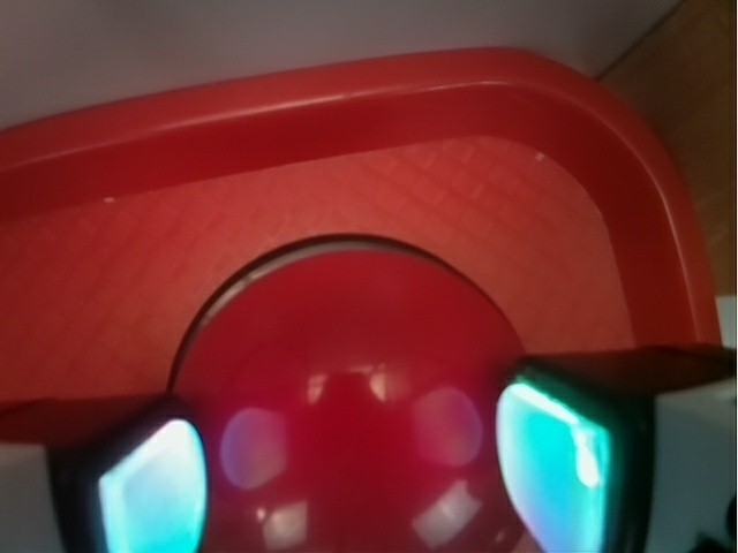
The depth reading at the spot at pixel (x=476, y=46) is 9.7 cm.
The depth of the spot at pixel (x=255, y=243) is 10.5 cm.
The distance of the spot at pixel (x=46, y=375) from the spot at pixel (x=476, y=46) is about 14.8 cm.
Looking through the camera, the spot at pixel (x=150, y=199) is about 10.6 cm away.
